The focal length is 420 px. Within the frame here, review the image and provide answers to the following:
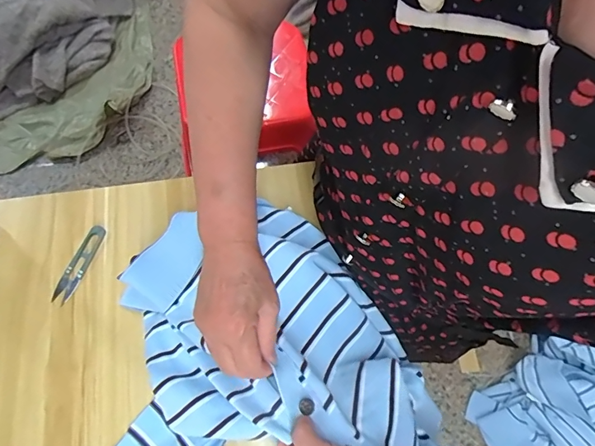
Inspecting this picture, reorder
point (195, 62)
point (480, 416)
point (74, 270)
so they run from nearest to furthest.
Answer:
1. point (195, 62)
2. point (74, 270)
3. point (480, 416)

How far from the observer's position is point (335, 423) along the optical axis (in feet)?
1.152

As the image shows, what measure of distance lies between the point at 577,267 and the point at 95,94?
161.6 centimetres

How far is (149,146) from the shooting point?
1.443m

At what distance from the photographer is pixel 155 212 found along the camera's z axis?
550mm

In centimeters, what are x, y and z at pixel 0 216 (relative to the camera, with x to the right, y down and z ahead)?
(-38.5, -0.9, 53.7)

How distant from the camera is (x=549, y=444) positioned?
1041 mm

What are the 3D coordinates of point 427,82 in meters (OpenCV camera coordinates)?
(0.061, -0.066, 0.196)

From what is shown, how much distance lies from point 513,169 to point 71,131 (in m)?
1.537

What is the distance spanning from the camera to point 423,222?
0.820 ft

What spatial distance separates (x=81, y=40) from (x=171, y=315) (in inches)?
56.69

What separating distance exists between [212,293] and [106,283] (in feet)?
0.776

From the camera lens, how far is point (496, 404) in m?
1.120

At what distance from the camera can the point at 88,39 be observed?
150.6cm

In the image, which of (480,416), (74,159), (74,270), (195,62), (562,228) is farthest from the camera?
(74,159)

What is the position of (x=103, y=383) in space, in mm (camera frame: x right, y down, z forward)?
(-218, 180, 466)

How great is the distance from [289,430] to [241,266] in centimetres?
14.5

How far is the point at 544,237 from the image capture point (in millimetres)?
184

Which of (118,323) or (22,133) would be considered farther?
(22,133)

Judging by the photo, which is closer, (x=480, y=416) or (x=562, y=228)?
(x=562, y=228)

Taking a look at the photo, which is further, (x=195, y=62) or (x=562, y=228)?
(x=195, y=62)

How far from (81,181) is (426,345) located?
50.30 inches

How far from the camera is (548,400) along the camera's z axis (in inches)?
40.74
